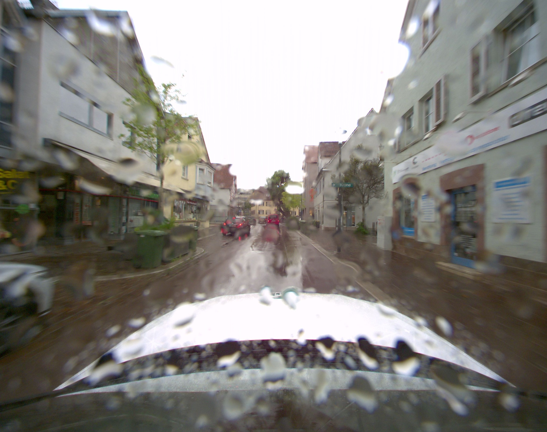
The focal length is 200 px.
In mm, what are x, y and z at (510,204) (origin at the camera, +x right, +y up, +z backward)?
(4642, 204, -4069)

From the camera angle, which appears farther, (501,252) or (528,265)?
(501,252)

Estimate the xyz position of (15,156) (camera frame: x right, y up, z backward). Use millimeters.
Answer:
(-8269, 1809, -6456)

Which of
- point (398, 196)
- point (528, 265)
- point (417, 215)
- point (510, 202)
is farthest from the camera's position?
point (398, 196)

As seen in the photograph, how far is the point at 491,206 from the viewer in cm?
445

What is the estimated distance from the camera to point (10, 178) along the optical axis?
6304 mm

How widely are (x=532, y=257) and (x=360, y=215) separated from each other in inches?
701

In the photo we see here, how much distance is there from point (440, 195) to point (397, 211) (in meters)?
2.74

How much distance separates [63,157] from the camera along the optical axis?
734cm

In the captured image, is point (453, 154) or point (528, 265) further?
point (453, 154)

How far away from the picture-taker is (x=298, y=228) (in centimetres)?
2313

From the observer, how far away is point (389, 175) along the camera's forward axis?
30.4ft

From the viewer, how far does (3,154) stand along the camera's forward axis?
620cm

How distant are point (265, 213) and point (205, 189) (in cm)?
5661

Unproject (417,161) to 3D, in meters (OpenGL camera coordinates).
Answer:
(4.88, 1.84, -7.11)

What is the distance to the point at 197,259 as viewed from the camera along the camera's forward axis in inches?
291

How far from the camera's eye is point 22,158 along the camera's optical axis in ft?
21.7

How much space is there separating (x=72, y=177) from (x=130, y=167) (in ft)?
7.43

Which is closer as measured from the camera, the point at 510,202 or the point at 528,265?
the point at 528,265

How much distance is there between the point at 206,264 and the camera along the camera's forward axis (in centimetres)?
649

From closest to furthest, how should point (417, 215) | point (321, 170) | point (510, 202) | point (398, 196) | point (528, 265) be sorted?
point (528, 265) → point (510, 202) → point (417, 215) → point (398, 196) → point (321, 170)

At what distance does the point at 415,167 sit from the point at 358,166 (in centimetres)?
1018

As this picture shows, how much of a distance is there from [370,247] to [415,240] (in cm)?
226
